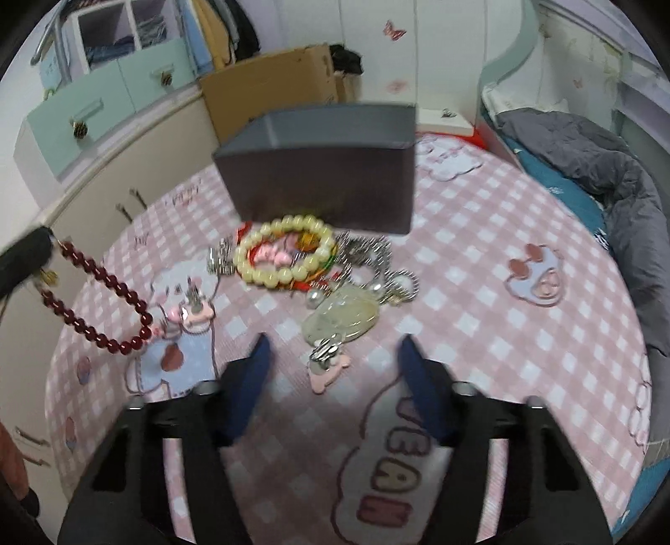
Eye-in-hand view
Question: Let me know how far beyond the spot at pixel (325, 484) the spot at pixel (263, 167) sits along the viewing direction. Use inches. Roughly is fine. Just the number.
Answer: 3

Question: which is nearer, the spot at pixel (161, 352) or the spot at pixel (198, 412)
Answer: spot at pixel (198, 412)

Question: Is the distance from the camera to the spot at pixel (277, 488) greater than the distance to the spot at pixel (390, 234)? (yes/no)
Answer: no

